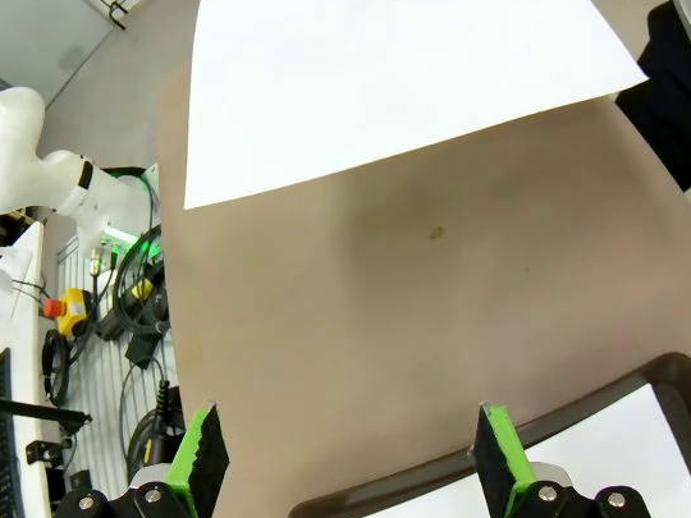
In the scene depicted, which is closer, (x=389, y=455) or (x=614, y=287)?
(x=614, y=287)

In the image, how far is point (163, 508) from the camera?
0.312 feet

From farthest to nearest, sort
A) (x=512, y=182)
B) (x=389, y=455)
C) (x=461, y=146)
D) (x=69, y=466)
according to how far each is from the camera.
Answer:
1. (x=69, y=466)
2. (x=461, y=146)
3. (x=512, y=182)
4. (x=389, y=455)

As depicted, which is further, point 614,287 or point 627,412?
point 614,287

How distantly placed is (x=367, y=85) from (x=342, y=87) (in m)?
0.018

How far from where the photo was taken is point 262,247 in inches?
21.75

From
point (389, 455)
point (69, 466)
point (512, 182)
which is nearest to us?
point (389, 455)

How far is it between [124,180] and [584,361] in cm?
86.8

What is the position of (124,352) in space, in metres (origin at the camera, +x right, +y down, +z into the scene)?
(-0.422, 0.175, 0.802)

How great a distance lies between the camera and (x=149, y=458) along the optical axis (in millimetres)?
637

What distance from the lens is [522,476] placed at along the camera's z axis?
0.103m

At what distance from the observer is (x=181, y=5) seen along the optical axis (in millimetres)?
3066

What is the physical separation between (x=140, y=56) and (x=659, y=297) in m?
3.580

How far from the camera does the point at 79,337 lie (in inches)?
33.24

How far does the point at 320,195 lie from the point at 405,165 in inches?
4.18

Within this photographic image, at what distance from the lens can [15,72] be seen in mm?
3411

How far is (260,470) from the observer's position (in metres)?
0.447

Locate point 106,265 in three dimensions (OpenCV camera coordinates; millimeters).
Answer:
(-495, 10, 873)

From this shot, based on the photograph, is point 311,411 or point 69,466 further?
point 69,466

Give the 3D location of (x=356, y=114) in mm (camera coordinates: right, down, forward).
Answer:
(7, -94, 292)

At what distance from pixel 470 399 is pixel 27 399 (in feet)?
3.054

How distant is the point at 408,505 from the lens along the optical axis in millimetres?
365

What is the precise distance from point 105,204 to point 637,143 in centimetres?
85.5
